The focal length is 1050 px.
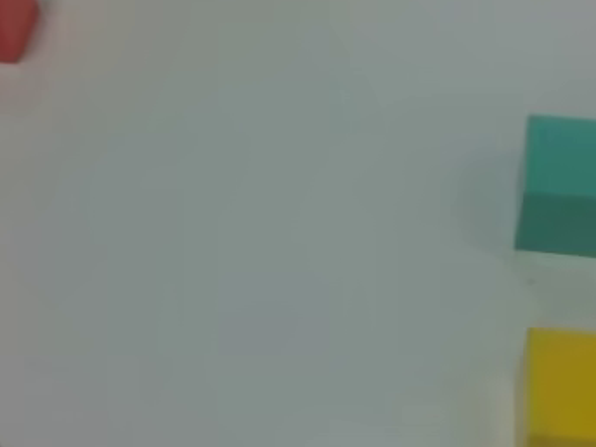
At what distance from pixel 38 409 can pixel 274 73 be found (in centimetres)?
19.3

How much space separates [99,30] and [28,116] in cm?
6.3

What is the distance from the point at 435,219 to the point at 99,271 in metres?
0.140

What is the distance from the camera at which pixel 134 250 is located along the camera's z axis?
17.18 inches

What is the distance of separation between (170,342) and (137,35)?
178 mm

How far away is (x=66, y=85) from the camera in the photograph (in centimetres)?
49.8

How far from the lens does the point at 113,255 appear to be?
0.435 meters

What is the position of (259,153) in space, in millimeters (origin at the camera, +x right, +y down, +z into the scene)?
(-17, -31, 466)

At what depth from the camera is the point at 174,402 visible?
0.392m

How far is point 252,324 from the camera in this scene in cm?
41.1

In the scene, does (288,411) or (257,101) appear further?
(257,101)

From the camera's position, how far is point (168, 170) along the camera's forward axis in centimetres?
46.3

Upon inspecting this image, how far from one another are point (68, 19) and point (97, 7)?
1.6 centimetres

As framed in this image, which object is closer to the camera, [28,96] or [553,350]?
[553,350]

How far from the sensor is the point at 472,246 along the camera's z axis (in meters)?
0.429

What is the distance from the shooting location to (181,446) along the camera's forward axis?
0.381 metres

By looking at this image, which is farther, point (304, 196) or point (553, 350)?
point (304, 196)

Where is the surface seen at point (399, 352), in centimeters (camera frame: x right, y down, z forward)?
(3.9, 4.9, 40.0)

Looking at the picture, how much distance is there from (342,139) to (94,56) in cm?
13.1

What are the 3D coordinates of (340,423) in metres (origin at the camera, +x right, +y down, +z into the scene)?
(0.015, 0.073, 0.383)

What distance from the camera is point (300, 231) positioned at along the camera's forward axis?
43.8 centimetres
